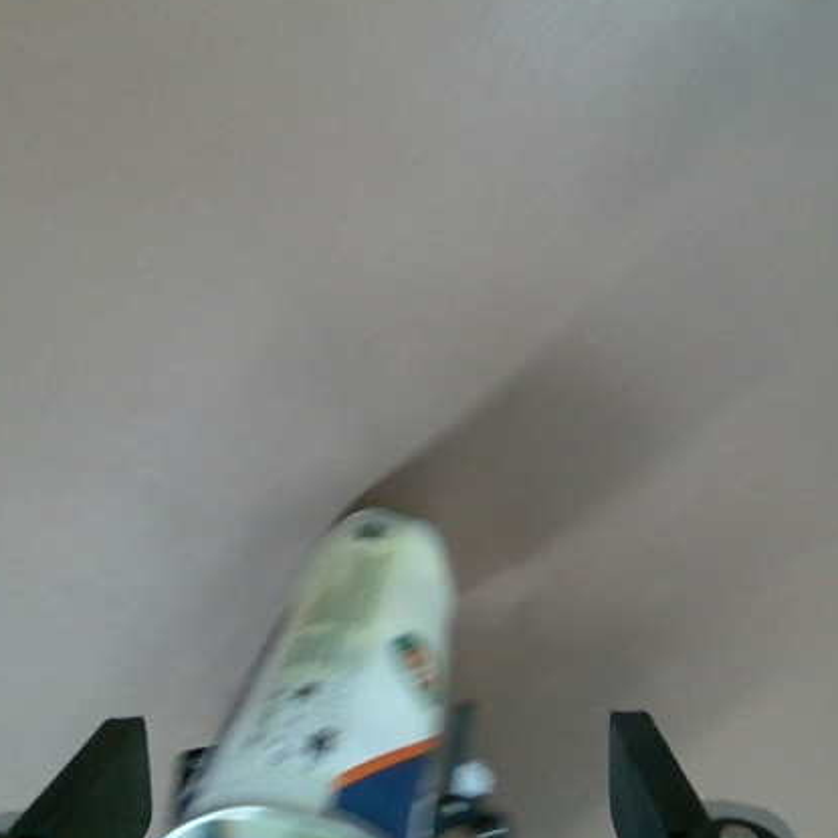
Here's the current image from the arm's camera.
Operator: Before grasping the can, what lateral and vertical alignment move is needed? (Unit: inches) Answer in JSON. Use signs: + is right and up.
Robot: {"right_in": -0.9, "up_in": -1.6}
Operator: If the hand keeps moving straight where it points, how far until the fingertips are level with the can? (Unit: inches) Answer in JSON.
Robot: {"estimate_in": 1.2}
